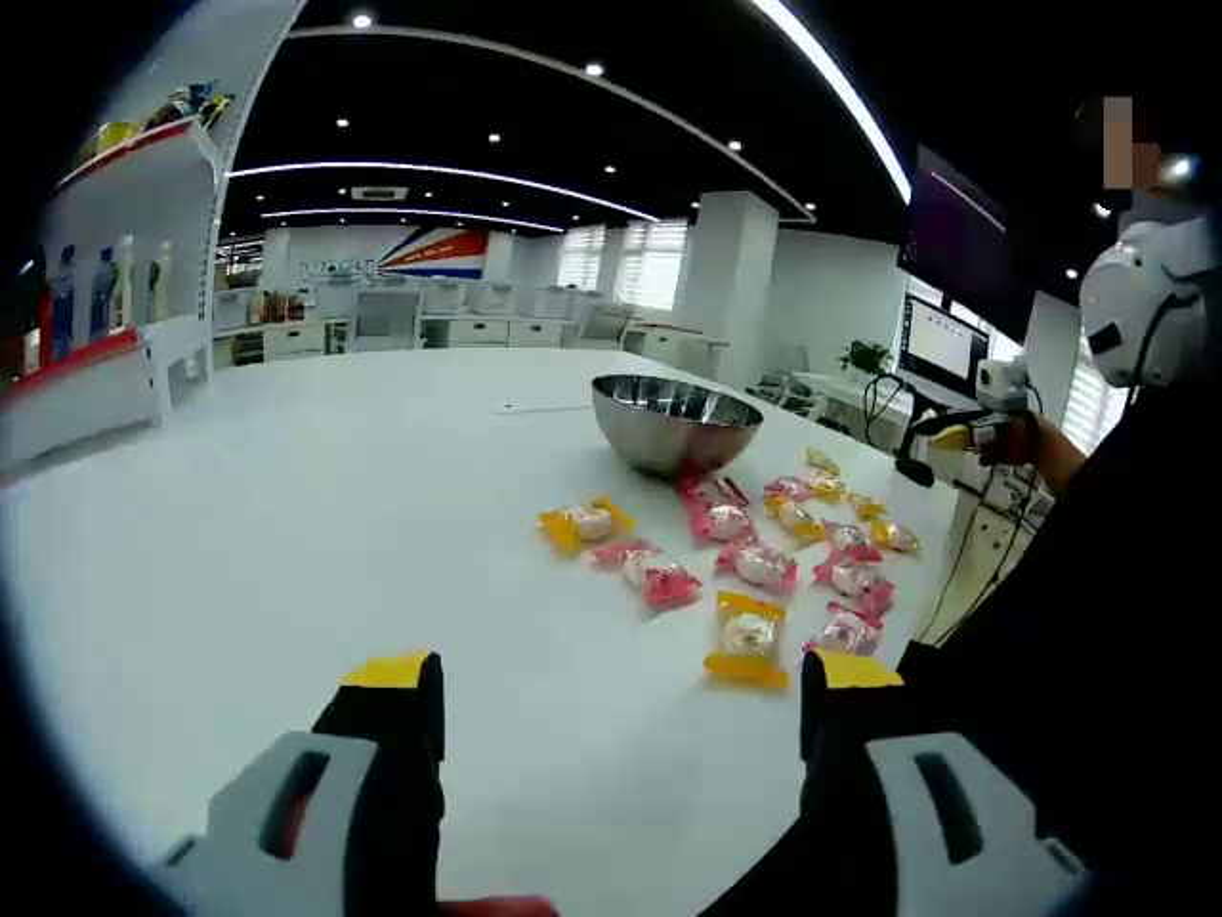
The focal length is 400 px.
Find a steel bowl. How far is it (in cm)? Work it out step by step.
Pixel: (673, 428)
Endpoints: (595, 410), (743, 447)
Size in pixels = √((743 - 595)² + (447 - 410)²) = 153 px
Actual size ≈ 15.6 cm
Distance from the camera = focal length × actual size / size in pixels = 400 × 15.6 / 153 = 40.8 cm
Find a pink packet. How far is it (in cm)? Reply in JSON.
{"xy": [659, 577], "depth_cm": 26.3}
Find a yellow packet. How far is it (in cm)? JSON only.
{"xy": [575, 526], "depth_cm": 30.9}
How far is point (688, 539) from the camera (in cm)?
34.4
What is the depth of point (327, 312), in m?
1.67
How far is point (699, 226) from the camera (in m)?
4.12
